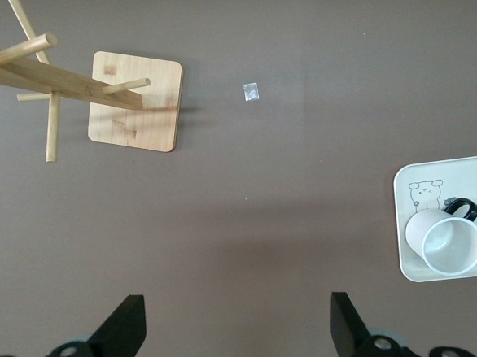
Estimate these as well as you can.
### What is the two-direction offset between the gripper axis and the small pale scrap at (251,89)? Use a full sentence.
In gripper coordinates, pointing the fingers straight at the small pale scrap at (251,89) calls for a shift of 0.2 in left and 7.5 in up.

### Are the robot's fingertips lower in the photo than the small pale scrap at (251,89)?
Yes.

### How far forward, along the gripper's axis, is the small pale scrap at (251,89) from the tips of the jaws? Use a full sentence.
Counting only the direction the gripper points, the small pale scrap at (251,89) is ahead of the jaw tips by 16.0 in.

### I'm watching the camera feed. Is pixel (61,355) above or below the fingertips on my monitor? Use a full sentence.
In the picture, pixel (61,355) is below the fingertips.

